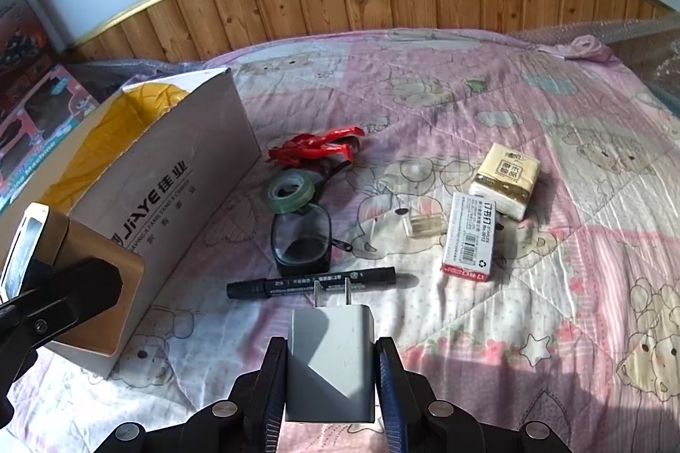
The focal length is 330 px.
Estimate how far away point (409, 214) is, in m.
0.29
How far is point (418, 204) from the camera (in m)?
0.29
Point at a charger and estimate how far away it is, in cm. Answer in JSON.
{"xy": [330, 361], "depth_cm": 10.7}
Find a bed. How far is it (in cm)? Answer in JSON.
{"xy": [598, 282], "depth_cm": 20.8}
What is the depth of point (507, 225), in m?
0.26
